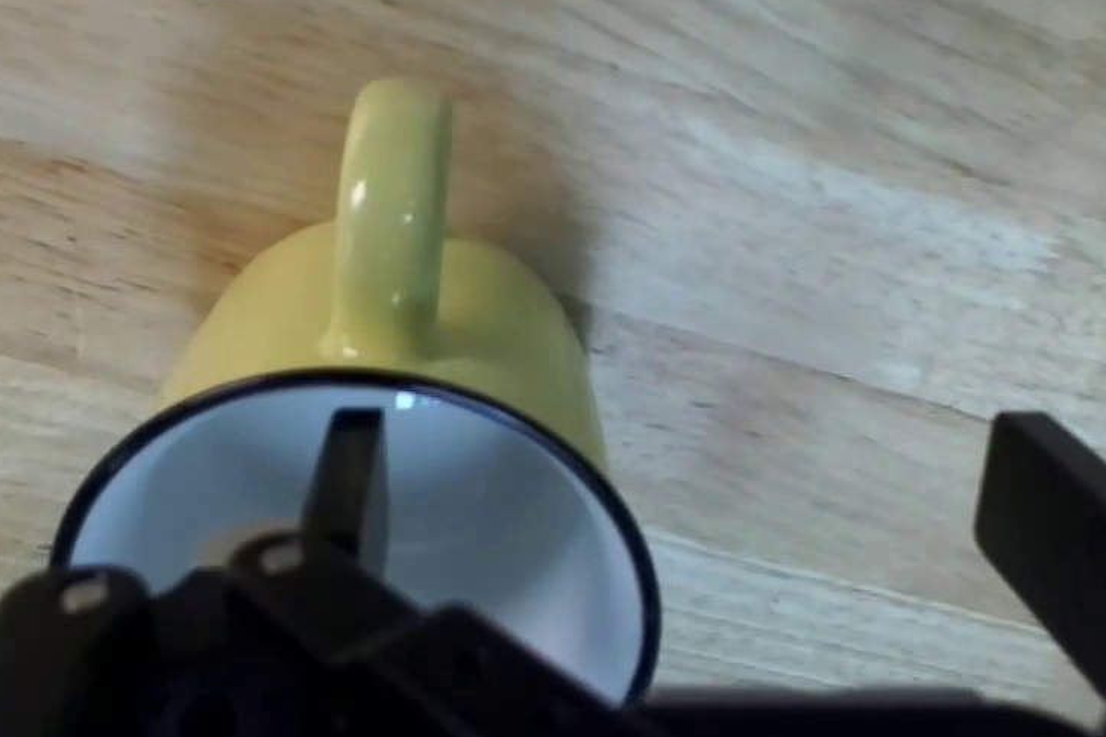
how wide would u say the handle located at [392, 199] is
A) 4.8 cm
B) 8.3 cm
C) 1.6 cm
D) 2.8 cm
C
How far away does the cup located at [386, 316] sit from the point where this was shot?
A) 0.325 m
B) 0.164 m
B
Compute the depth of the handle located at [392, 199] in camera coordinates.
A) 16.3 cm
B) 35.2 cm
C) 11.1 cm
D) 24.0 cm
A
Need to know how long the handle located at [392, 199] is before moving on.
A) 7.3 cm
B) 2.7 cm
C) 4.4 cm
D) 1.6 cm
C
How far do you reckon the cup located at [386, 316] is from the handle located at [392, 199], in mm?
17 mm
